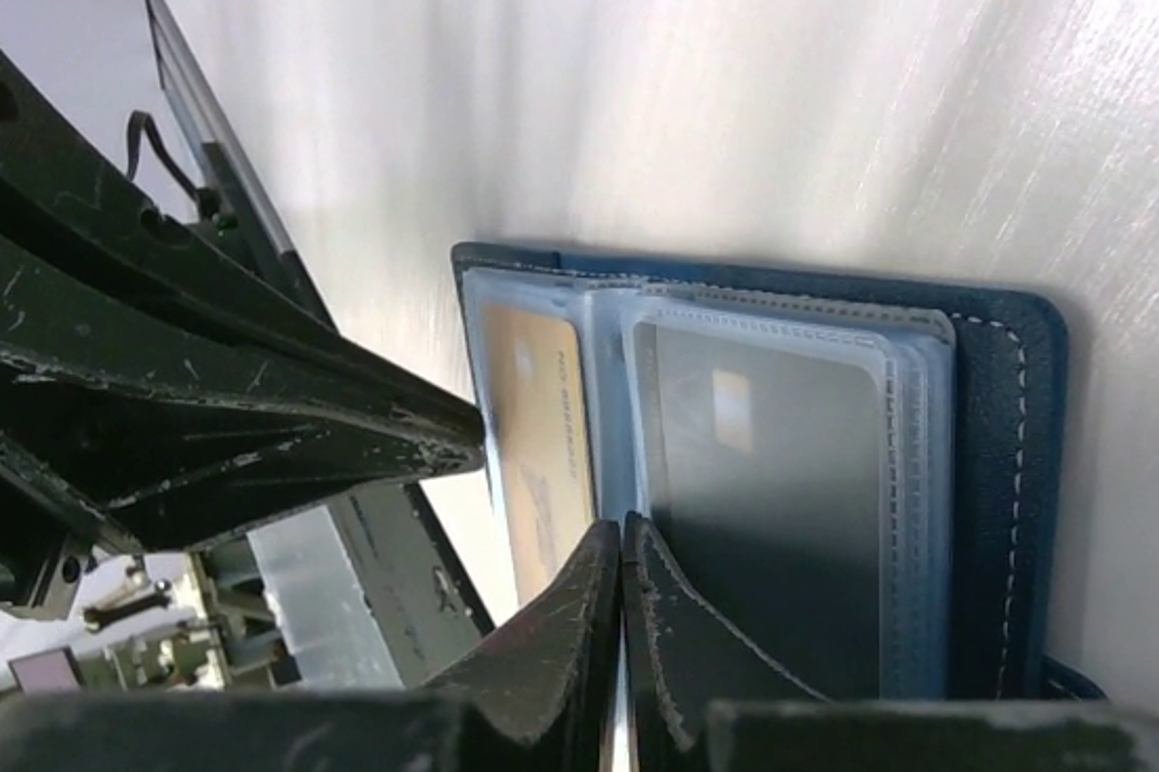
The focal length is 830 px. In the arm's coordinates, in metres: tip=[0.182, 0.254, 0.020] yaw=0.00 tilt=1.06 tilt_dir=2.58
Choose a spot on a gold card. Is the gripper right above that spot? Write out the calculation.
Gold card: pixel (539, 407)
Spot straight below the gripper: (672, 519)
Gap right in the image ≈ -0.036 m
Gap up in the image ≈ 0.013 m
Image right, in the arm's axes = (cos(yaw), sin(yaw)) = (cos(0.00), sin(0.00)) = (1.000, 0.000)
Image up, in the arm's axes = (-sin(yaw), cos(yaw)) = (0.000, 1.000)
Move = gap right × image right + gap up × image up = -0.036 × (1.000, 0.000) + 0.013 × (0.000, 1.000) = (-0.036, 0.013) m
Target = tip + move = (0.182, 0.254) + (-0.036, 0.013) = (0.146, 0.267) m
Length of the move = √((-0.036)² + 0.013²) = 0.038 m
Lined up (within 0.02 m)? 0.038 ≥ 0.02, so no
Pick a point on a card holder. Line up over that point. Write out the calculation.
Card holder: pixel (1010, 331)
Spot straight below the gripper: (672, 519)
Gap right in the image ≈ 0.062 m
Gap up in the image ≈ 0.052 m
Image right, in the arm's axes = (cos(yaw), sin(yaw)) = (cos(0.00), sin(0.00)) = (1.000, 0.000)
Image up, in the arm's axes = (-sin(yaw), cos(yaw)) = (0.000, 1.000)
Move = gap right × image right + gap up × image up = 0.062 × (1.000, 0.000) + 0.052 × (0.000, 1.000) = (0.062, 0.052) m
Target = tip + move = (0.182, 0.254) + (0.062, 0.052) = (0.244, 0.306) m
Length of the move = √(0.062² + 0.052²) = 0.081 m
Already lined up (within 0.02 m)? 0.081 ≥ 0.02, so no
